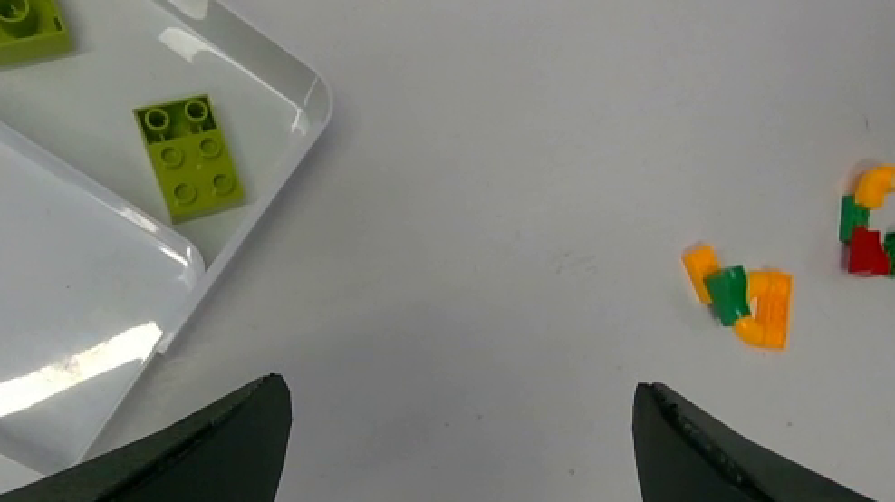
(1) Which edge of the green brick at (x=192, y=164), left or right as the camera sees it, should a person grab to hold it at the end nearest the gripper?
Solution: right
(2) Sweeping sideways from the photo's centre, which direction gets you to the white tray at (x=57, y=276) before you hit the edge, right or left?
Solution: left
